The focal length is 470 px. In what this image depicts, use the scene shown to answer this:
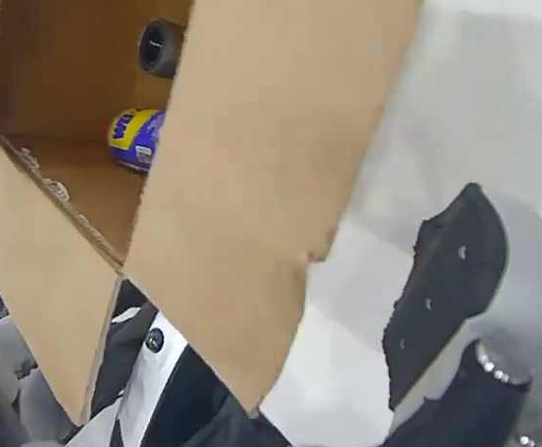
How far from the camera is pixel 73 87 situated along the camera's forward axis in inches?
18.87

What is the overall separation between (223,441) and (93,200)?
64.8 centimetres

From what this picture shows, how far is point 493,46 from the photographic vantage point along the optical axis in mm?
288

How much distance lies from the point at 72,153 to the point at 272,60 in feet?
1.134

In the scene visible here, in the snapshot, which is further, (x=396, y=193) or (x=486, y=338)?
(x=396, y=193)

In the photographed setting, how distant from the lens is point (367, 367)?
0.351 metres

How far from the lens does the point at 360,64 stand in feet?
0.537

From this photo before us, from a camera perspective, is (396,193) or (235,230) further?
(396,193)

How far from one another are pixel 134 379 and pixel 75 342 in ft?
2.402

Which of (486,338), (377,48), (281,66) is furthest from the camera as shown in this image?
(281,66)

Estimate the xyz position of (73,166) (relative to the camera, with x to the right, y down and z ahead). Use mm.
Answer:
(-196, -53, 428)

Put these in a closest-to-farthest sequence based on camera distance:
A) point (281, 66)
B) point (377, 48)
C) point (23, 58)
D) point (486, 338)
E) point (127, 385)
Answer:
point (486, 338), point (377, 48), point (281, 66), point (23, 58), point (127, 385)

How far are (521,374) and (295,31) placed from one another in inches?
5.92

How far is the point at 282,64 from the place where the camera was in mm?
188

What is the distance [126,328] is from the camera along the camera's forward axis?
97.1cm

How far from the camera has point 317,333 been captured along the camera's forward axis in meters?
0.380

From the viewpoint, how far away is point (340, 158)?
170mm

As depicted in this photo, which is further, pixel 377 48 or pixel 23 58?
pixel 23 58

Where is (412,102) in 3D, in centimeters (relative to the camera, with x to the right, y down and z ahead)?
(9.4, -8.1, 32.4)

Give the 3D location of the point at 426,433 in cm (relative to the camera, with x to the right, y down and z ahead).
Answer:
(2.1, 2.9, 7.0)

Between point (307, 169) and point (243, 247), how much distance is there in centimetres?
4.7

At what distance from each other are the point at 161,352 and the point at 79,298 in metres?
0.618

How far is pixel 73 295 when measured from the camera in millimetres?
313
